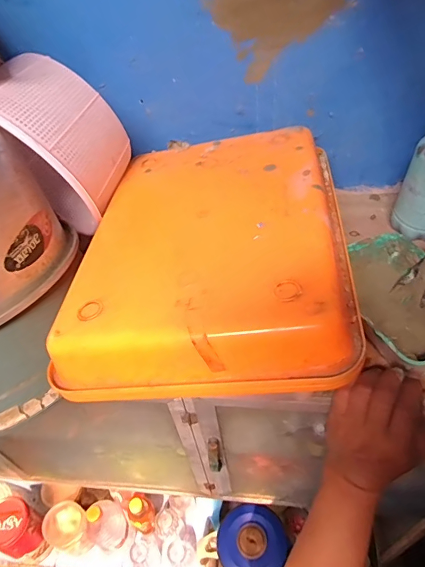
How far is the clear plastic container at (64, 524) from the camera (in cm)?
97.4
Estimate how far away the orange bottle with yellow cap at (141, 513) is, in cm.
96.8
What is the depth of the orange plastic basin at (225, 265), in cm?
41.3
